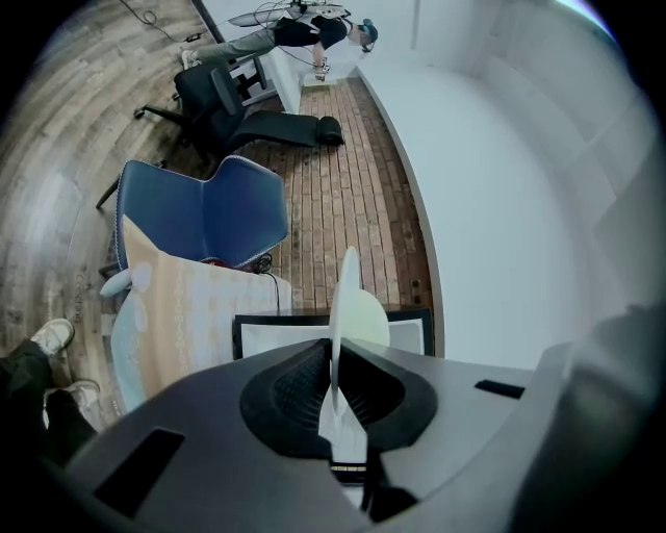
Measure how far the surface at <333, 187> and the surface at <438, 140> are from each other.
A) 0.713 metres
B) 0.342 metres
A) 0.713 metres
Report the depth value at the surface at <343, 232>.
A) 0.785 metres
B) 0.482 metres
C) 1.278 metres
A) 0.785 metres
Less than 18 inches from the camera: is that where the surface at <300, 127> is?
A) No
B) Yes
A) No
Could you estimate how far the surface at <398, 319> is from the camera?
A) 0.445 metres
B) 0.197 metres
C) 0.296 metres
C) 0.296 metres
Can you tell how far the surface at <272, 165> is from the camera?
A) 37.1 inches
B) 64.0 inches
A) 37.1 inches
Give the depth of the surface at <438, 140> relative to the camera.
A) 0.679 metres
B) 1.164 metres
A) 0.679 metres
